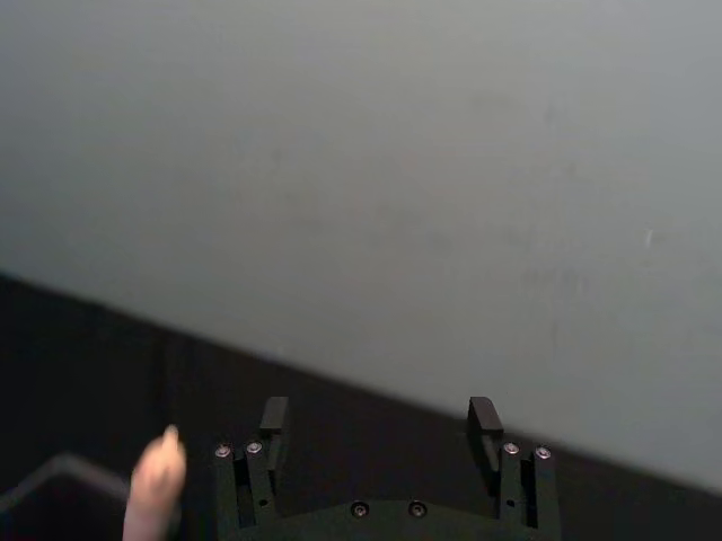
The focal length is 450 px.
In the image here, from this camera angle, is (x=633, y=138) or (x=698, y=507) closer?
(x=633, y=138)

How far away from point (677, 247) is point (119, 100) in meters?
0.519

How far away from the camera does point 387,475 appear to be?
358 millimetres

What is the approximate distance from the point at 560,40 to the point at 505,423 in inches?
13.03

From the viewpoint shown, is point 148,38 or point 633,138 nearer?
point 633,138

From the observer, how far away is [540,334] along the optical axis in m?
0.386

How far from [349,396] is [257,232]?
18.5 centimetres

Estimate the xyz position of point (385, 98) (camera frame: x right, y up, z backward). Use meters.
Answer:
(0.022, 0.141, -0.363)

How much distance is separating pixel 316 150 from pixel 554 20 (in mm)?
207

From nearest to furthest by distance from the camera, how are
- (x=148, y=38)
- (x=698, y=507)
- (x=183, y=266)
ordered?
(x=698, y=507) → (x=148, y=38) → (x=183, y=266)

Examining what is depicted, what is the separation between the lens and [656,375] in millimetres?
366

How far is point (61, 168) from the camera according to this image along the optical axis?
502 mm

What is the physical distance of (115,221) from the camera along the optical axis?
0.503 m

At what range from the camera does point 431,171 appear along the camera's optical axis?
14.58 inches

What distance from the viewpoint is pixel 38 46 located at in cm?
45.6

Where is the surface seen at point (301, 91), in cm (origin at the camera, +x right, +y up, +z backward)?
(-4.9, 15.5, -38.4)

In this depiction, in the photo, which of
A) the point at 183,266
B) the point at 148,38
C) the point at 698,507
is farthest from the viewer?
the point at 183,266

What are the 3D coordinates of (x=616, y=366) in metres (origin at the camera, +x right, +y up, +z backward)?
(0.219, -0.082, -0.374)

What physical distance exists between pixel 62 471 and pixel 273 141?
309 mm

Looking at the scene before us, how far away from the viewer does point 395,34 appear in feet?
1.128

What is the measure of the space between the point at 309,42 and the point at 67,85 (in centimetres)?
28.1

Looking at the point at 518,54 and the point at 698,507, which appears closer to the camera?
the point at 518,54

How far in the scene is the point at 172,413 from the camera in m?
0.395
